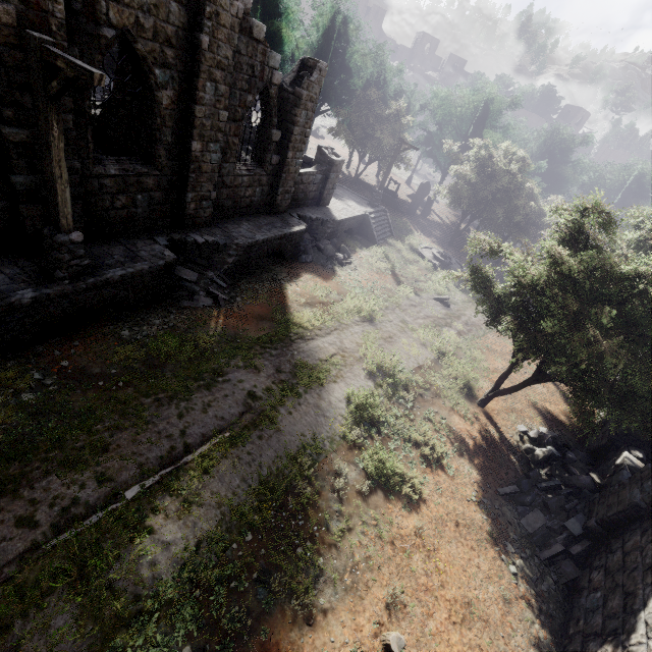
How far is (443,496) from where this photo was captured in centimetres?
865

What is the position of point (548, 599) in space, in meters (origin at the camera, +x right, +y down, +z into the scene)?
(5.15, 6.32, 7.54)

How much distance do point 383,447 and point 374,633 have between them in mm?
3845

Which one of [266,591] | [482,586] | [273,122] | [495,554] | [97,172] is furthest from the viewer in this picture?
[273,122]

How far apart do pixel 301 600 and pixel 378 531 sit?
2.21 meters

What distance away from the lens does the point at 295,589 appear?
5891mm

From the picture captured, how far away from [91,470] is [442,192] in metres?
28.3

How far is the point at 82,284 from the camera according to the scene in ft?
26.2

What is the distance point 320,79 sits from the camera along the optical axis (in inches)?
539

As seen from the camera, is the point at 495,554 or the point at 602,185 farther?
the point at 602,185

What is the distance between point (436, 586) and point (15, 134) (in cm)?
1284

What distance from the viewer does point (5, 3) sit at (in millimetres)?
5727

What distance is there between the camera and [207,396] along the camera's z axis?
833 centimetres

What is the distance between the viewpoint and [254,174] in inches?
550

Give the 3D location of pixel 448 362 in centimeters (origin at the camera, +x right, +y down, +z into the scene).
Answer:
(531, 157, 1411)

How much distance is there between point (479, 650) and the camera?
20.3ft

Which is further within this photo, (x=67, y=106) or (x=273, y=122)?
(x=273, y=122)

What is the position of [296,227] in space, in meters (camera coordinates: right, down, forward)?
(-1.41, -4.77, 15.82)

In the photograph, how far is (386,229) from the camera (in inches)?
987

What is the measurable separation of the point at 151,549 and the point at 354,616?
3.78 meters

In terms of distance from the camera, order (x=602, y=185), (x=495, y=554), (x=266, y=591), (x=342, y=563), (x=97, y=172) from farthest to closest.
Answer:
(x=602, y=185), (x=97, y=172), (x=495, y=554), (x=342, y=563), (x=266, y=591)

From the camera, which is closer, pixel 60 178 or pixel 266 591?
pixel 266 591

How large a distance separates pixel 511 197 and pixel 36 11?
2913cm
